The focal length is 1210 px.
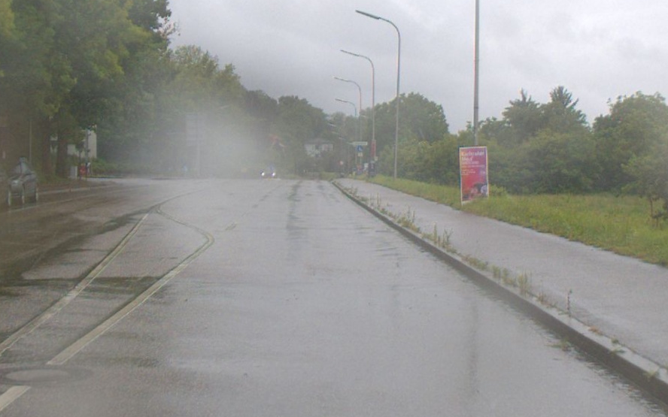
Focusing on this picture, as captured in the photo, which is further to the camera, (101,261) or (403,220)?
(403,220)

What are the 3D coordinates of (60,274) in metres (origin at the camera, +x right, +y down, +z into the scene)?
(-3.52, 0.81, 15.65)

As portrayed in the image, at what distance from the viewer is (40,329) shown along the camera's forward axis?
10848mm

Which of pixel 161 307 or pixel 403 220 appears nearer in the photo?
pixel 161 307

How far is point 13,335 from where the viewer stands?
10434mm

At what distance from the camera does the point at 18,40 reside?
134 feet

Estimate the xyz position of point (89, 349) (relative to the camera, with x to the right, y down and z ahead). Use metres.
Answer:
(-1.96, 1.07, 9.76)

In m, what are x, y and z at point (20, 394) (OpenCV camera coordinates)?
(-2.00, 1.13, 7.78)

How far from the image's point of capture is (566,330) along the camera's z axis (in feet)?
37.0

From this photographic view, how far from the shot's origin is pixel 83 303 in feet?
41.5

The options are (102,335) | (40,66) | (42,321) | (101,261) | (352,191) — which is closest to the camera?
(102,335)

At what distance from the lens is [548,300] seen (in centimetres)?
1251

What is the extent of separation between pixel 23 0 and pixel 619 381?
131 ft

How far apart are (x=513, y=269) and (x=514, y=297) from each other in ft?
6.31

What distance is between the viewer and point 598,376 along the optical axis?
354 inches

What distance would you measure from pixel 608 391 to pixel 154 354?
3.49 metres

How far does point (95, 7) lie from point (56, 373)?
136ft

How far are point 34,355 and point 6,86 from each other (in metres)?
34.3

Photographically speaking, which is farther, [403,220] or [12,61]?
[12,61]

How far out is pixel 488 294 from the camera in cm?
1402

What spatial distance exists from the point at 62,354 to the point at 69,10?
40.2 meters

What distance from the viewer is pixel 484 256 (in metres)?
17.2

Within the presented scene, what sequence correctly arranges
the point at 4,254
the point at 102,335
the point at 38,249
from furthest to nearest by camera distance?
1. the point at 38,249
2. the point at 4,254
3. the point at 102,335
